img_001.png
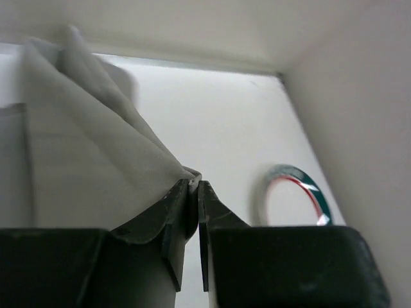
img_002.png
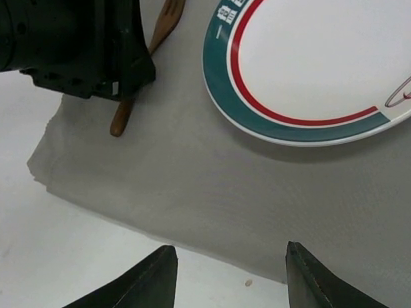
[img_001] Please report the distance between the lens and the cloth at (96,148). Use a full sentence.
Along the camera's viewing axis, the cloth at (96,148) is 32.5 centimetres out.
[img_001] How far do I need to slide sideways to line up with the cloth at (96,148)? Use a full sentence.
In the left-right direction, the cloth at (96,148) is displaced from the claw by 13.7 centimetres to the left.
